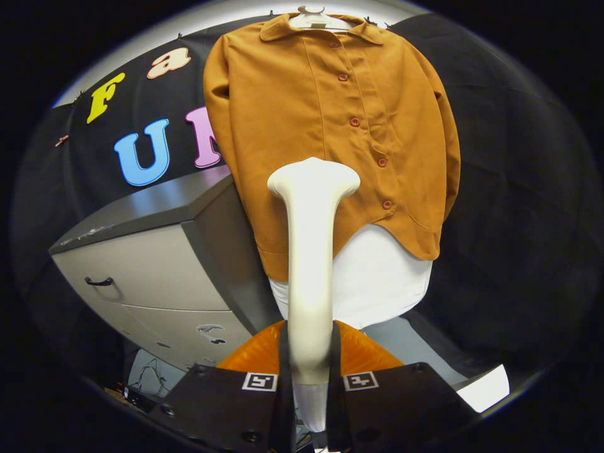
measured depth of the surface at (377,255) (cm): 34.3
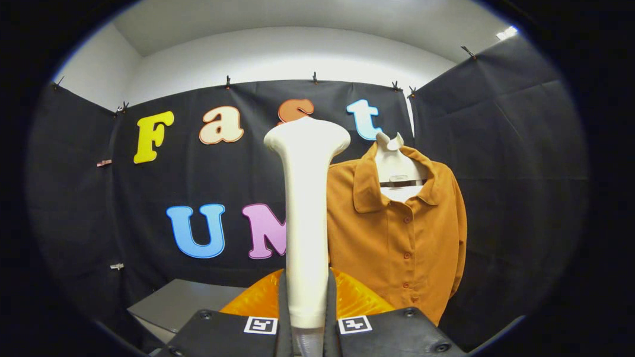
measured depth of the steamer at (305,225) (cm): 12.7
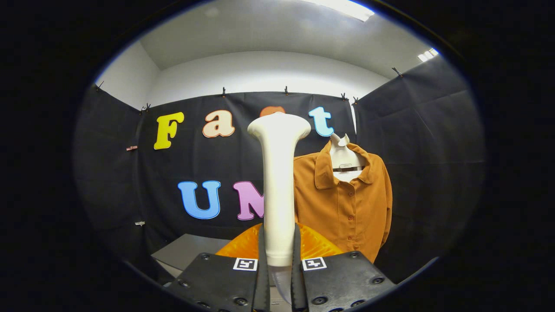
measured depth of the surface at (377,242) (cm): 37.5
